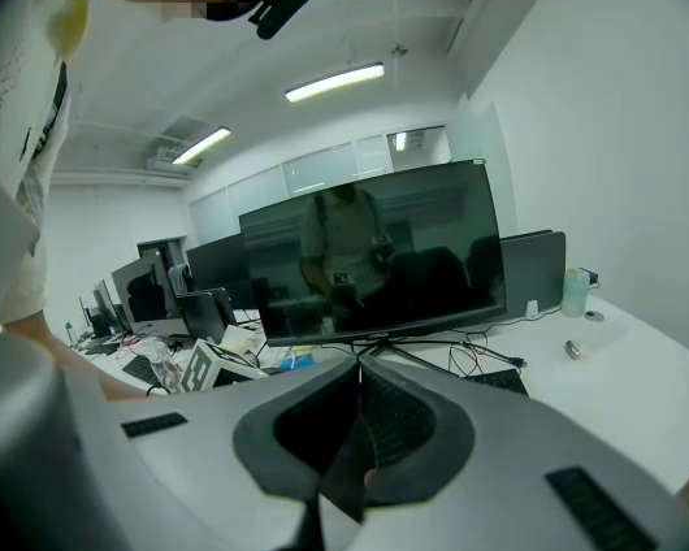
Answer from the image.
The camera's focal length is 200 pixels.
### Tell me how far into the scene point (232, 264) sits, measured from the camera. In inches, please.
35.4 in from the camera.

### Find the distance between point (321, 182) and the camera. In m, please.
Point (321, 182) sits about 2.663 m away.

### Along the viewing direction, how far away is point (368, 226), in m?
Looks like 0.406 m.

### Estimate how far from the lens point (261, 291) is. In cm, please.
About 49.2 cm.

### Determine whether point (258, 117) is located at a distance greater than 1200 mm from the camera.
yes

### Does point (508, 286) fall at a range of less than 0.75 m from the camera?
yes

